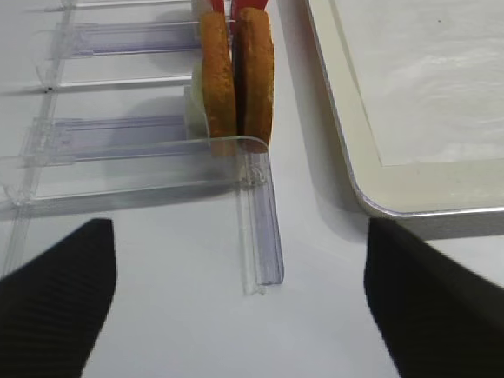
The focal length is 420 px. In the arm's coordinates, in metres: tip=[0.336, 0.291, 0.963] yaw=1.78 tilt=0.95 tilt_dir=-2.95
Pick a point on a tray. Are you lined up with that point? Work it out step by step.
Tray: at (369, 165)
Where the gripper would land if lowered vertically: (236, 343)
Error right in the picture: about 0.101 m
Error up in the picture: about 0.122 m
Picture right, in the arm's axes = (cos(yaw), sin(yaw)) = (cos(1.78), sin(1.78)) = (-0.208, 0.978)
Picture up, in the arm's axes = (-sin(yaw), cos(yaw)) = (-0.978, -0.208)
Move = error right * picture right + error up * picture up = 0.101 * (-0.208, 0.978) + 0.122 * (-0.978, -0.208) = (-0.140, 0.073) m
Target = tip + move = (0.336, 0.291) + (-0.140, 0.073) = (0.196, 0.364) m
Length of the move = sqrt((-0.140)^2 + 0.073^2) = 0.158 m
Lined up (within 0.02 m)? 0.158 >= 0.02, so no
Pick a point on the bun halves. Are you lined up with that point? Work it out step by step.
Bun halves: at (237, 77)
Where the gripper would land if lowered vertically: (236, 343)
Error right in the picture: about 0.001 m
Error up in the picture: about 0.143 m
Picture right, in the arm's axes = (cos(yaw), sin(yaw)) = (cos(1.78), sin(1.78)) = (-0.208, 0.978)
Picture up, in the arm's axes = (-sin(yaw), cos(yaw)) = (-0.978, -0.208)
Move = error right * picture right + error up * picture up = 0.001 * (-0.208, 0.978) + 0.143 * (-0.978, -0.208) = (-0.140, -0.029) m
Target = tip + move = (0.336, 0.291) + (-0.140, -0.029) = (0.196, 0.262) m
Length of the move = sqrt((-0.140)^2 + (-0.029)^2) = 0.143 m
Lined up (within 0.02 m)? 0.143 >= 0.02, so no
